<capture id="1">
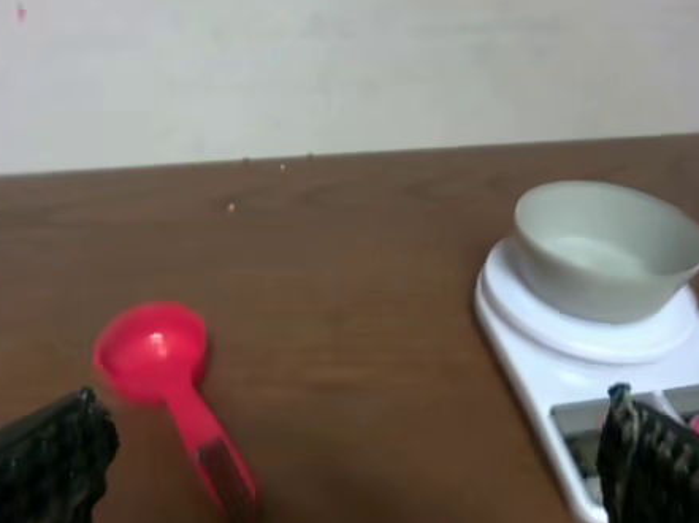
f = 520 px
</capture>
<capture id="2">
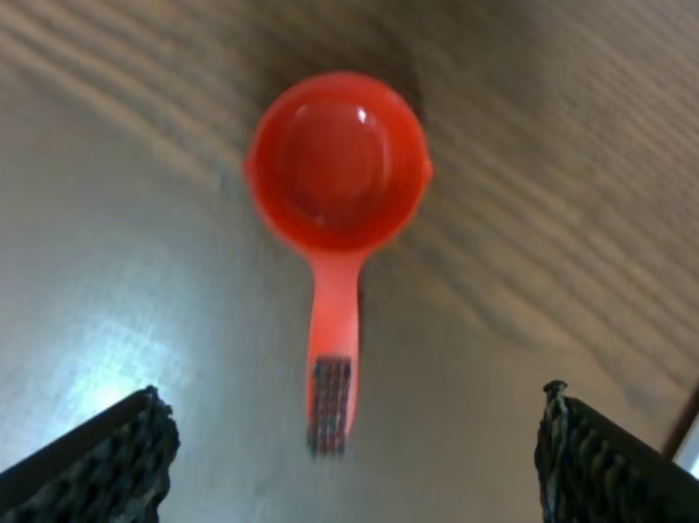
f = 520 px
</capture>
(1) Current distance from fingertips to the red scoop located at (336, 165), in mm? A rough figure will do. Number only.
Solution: 128
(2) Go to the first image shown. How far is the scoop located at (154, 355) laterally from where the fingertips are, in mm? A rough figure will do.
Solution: left: 135
